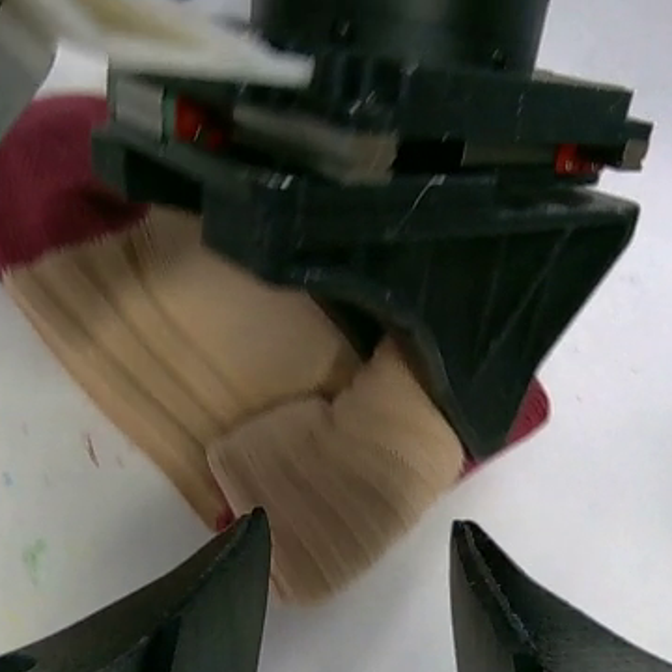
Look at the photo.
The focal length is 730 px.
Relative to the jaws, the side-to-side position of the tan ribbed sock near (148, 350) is 0.06 m to the left.
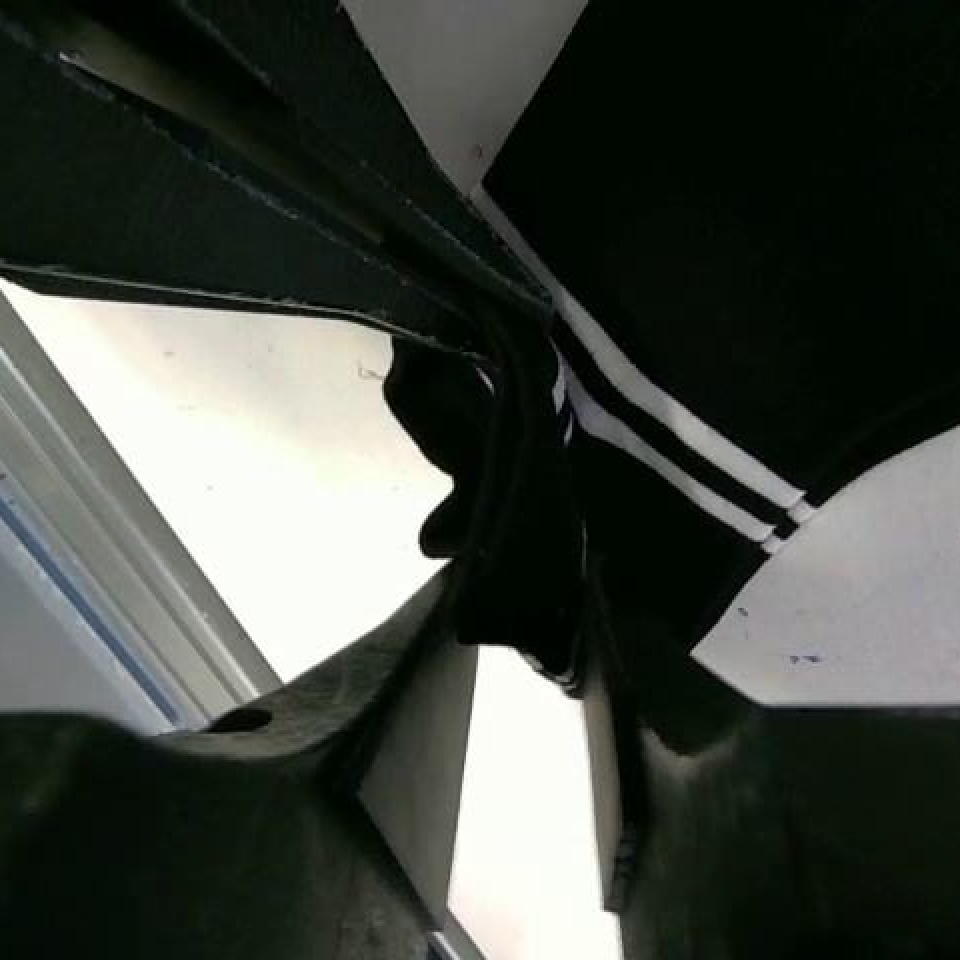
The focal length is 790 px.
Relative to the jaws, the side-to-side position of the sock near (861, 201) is 0.05 m to the right.
